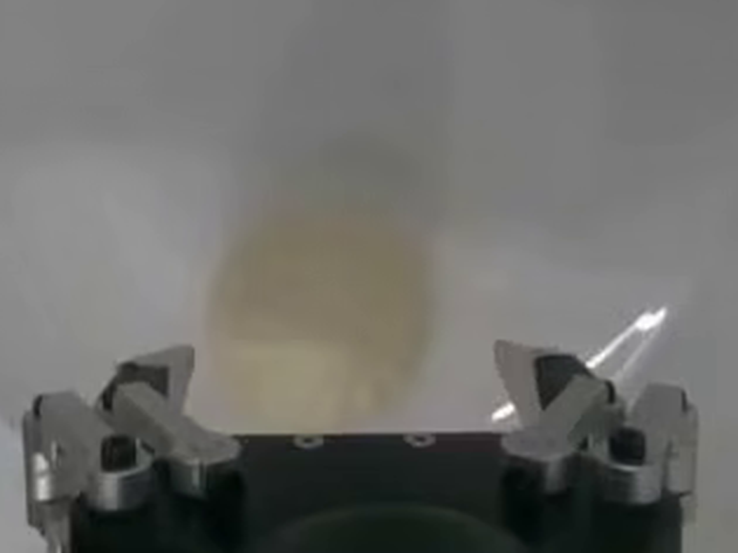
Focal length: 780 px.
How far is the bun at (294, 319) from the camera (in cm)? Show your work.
Physical size ≈ 8.3 cm
Opposite edges: (209, 319), (432, 319)
Size in the image = 432 − 209 = 223 px
Depth = focal length × physical size / size in the image = 780 × 8.3 / 223 = 29.0 cm
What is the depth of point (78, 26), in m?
0.259
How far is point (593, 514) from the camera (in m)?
0.143
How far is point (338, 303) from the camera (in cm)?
28.5
